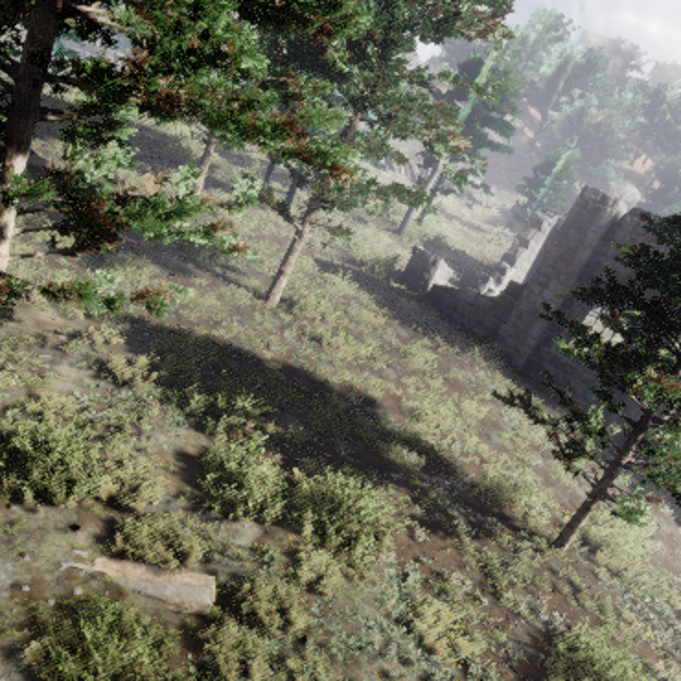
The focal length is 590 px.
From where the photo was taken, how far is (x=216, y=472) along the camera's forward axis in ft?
28.4

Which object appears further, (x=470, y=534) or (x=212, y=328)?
(x=212, y=328)

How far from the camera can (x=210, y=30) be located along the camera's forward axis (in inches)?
199

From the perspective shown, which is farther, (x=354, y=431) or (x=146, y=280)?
(x=146, y=280)

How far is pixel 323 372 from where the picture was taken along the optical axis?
566 inches

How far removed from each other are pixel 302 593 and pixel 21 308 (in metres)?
8.15

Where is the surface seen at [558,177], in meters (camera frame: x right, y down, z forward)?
(15.71, -11.34, 46.00)

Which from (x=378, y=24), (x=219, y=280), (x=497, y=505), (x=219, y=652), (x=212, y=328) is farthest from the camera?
(x=219, y=280)

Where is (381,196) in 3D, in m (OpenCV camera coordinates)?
(1.00, -3.49, 15.63)

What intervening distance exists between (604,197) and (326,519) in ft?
52.9

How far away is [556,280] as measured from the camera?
20.9 m

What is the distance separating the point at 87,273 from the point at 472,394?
1046 centimetres

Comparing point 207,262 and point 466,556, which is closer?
point 466,556

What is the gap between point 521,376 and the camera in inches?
827

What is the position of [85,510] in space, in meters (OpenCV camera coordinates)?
(-3.35, 2.25, 7.33)

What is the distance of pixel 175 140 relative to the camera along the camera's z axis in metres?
33.6

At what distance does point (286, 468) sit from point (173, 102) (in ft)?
20.3

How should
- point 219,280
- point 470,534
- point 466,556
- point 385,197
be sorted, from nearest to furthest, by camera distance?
point 466,556, point 470,534, point 385,197, point 219,280

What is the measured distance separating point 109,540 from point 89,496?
0.68 m

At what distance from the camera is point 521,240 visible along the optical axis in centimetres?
2974

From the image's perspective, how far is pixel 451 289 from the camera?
76.6 ft

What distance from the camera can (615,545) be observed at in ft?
40.4

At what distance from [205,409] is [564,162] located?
41874mm
